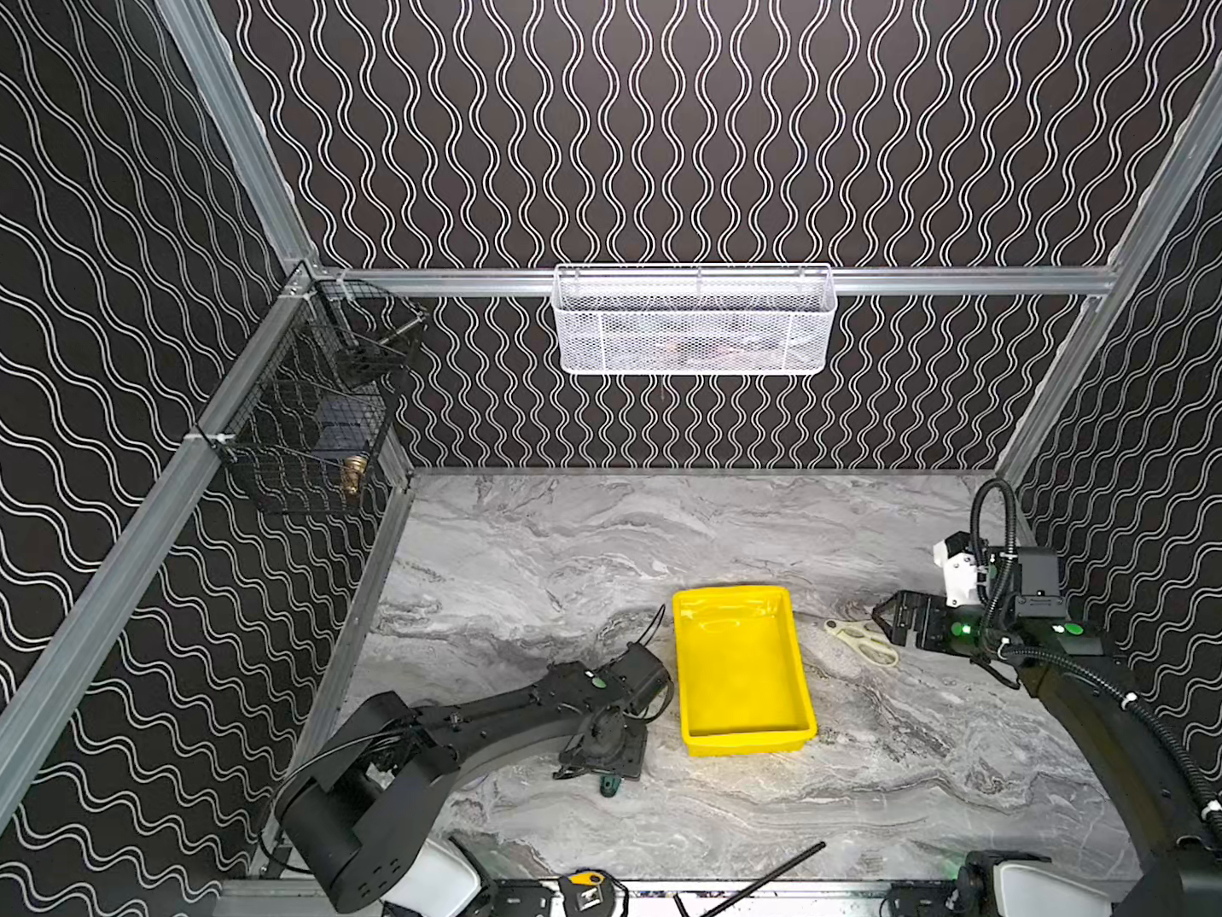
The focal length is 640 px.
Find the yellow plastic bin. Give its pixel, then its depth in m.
(743, 680), 0.940 m
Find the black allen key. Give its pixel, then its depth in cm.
(763, 879), 78.3 cm
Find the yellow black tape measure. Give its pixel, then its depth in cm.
(588, 894), 75.0 cm
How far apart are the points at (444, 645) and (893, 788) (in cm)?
69.3
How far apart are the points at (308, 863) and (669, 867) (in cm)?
47.6
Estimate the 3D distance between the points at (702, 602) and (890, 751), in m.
0.348
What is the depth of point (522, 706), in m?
0.561
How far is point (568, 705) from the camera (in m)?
0.599
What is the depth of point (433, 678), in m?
0.970
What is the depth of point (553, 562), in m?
1.099
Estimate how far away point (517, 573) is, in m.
1.083
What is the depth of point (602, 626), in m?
1.019
